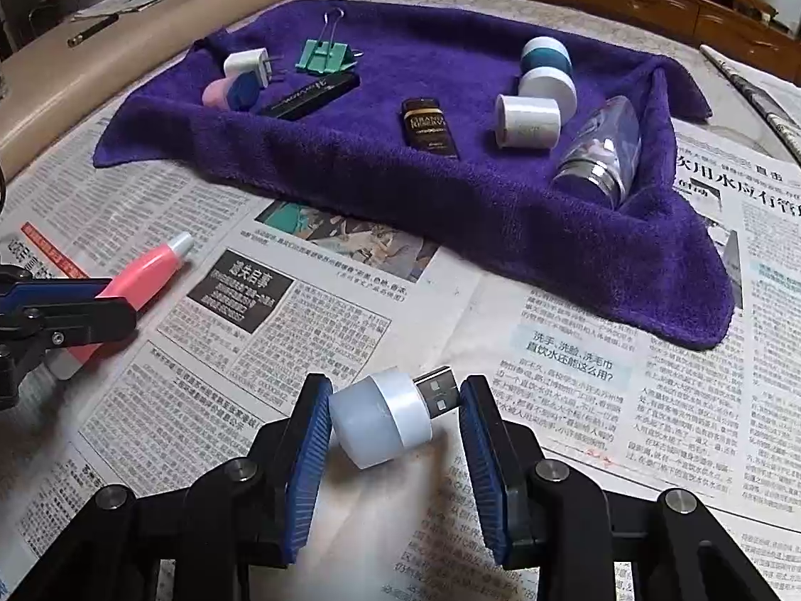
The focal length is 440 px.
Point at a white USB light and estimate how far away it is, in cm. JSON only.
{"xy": [388, 415], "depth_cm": 11.2}
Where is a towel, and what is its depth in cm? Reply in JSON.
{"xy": [459, 219], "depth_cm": 17.6}
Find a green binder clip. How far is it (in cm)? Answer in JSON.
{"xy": [325, 53], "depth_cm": 29.4}
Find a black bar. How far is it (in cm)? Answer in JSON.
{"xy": [309, 96], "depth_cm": 25.8}
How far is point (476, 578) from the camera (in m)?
0.107
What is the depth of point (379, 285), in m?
0.178
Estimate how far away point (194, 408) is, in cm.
14.6
